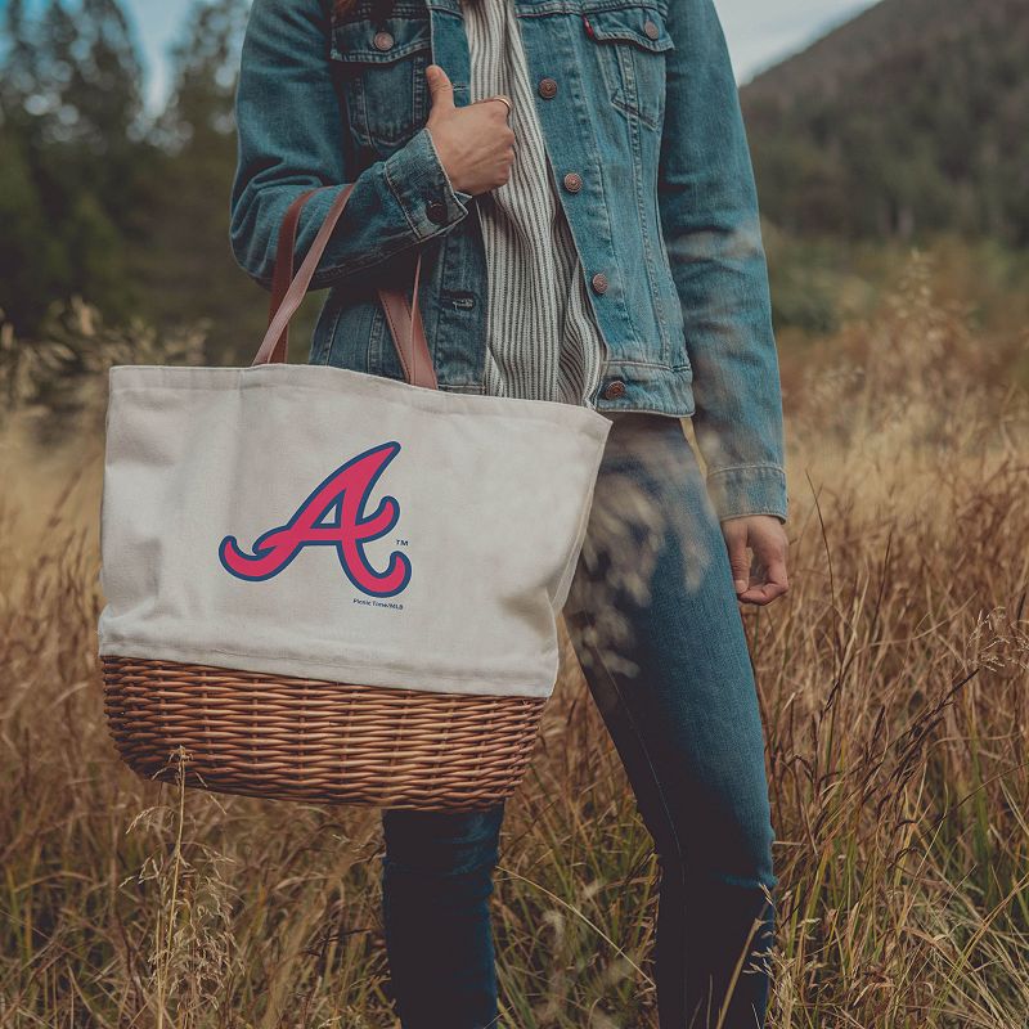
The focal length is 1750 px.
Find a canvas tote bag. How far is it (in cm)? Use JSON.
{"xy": [335, 567], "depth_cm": 155.0}
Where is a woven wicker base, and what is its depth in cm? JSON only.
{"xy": [317, 735], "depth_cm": 153.5}
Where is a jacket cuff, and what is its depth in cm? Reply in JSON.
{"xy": [423, 187], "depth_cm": 165.0}
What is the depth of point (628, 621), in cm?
170.9
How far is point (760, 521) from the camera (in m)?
1.800
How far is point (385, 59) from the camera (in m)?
1.752
